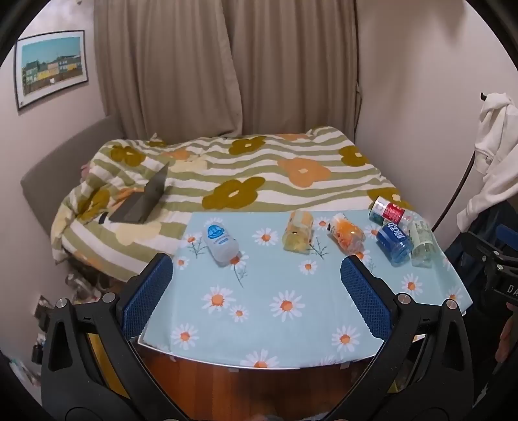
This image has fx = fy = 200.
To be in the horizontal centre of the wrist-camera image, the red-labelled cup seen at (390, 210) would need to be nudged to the left.
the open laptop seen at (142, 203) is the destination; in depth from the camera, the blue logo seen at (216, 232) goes farther
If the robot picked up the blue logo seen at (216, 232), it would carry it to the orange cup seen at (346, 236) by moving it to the right in the frame.
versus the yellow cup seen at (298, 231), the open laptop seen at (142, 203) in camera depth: farther
